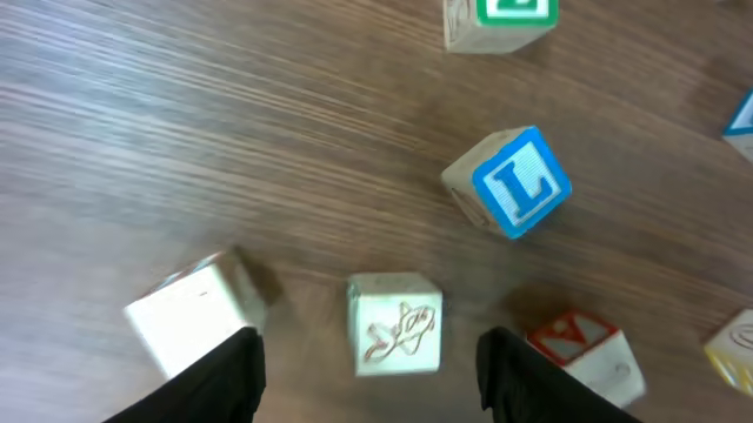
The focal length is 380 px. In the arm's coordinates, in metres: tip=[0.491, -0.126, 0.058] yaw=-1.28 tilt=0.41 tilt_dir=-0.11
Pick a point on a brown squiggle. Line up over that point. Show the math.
Brown squiggle: at (397, 330)
Where the gripper would land: (356, 302)
Offset right in the image ≈ 0.015 m
Offset up in the image ≈ -0.011 m
Image right, in the arm's axes = (cos(yaw), sin(yaw)) = (cos(-1.28), sin(-1.28)) = (0.287, -0.958)
Image up, in the arm's axes = (-sin(yaw), cos(yaw)) = (0.958, 0.287)
Move = offset right × image right + offset up × image up = 0.015 × (0.287, -0.958) + (-0.011) × (0.958, 0.287) = (-0.006, -0.018) m
Goal = tip + move = (0.491, -0.126) + (-0.006, -0.018) = (0.485, -0.144) m
Distance to move = √((-0.006)² + (-0.018)²) = 0.019 m
Lined up before the move (within 0.02 m)? 0.019 < 0.02, so yes
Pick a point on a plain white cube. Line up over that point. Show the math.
Plain white cube: at (193, 316)
Where the gripper would land: (356, 302)
Offset right in the image ≈ -0.052 m
Offset up in the image ≈ -0.003 m
Image right, in the arm's axes = (cos(yaw), sin(yaw)) = (cos(-1.28), sin(-1.28)) = (0.287, -0.958)
Image up, in the arm's axes = (-sin(yaw), cos(yaw)) = (0.958, 0.287)
Move = offset right × image right + offset up × image up = -0.052 × (0.287, -0.958) + (-0.003) × (0.958, 0.287) = (-0.018, 0.049) m
Goal = tip + move = (0.491, -0.126) + (-0.018, 0.049) = (0.473, -0.077) m
Distance to move = √((-0.018)² + 0.049²) = 0.052 m
Lined up before the move (within 0.02 m)? 0.052 ≥ 0.02, so no
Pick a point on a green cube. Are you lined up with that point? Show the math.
Green cube: at (500, 18)
Where the gripper would land: (356, 302)
Offset right in the image ≈ 0.048 m
Offset up in the image ≈ 0.097 m
Image right, in the arm's axes = (cos(yaw), sin(yaw)) = (cos(-1.28), sin(-1.28)) = (0.287, -0.958)
Image up, in the arm's axes = (-sin(yaw), cos(yaw)) = (0.958, 0.287)
Move = offset right × image right + offset up × image up = 0.048 × (0.287, -0.958) + 0.097 × (0.958, 0.287) = (0.107, -0.018) m
Goal = tip + move = (0.491, -0.126) + (0.107, -0.018) = (0.598, -0.144) m
Distance to move = √(0.107² + (-0.018)²) = 0.109 m
Lined up (within 0.02 m)? 0.109 ≥ 0.02, so no
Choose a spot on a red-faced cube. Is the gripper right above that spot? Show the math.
Red-faced cube: at (584, 351)
Where the gripper would land: (356, 302)
Offset right in the image ≈ 0.090 m
Offset up in the image ≈ -0.024 m
Image right, in the arm's axes = (cos(yaw), sin(yaw)) = (cos(-1.28), sin(-1.28)) = (0.287, -0.958)
Image up, in the arm's axes = (-sin(yaw), cos(yaw)) = (0.958, 0.287)
Move = offset right × image right + offset up × image up = 0.090 × (0.287, -0.958) + (-0.024) × (0.958, 0.287) = (0.003, -0.093) m
Goal = tip + move = (0.491, -0.126) + (0.003, -0.093) = (0.494, -0.219) m
Distance to move = √(0.003² + (-0.093)²) = 0.093 m
Lined up (within 0.02 m)? 0.093 ≥ 0.02, so no
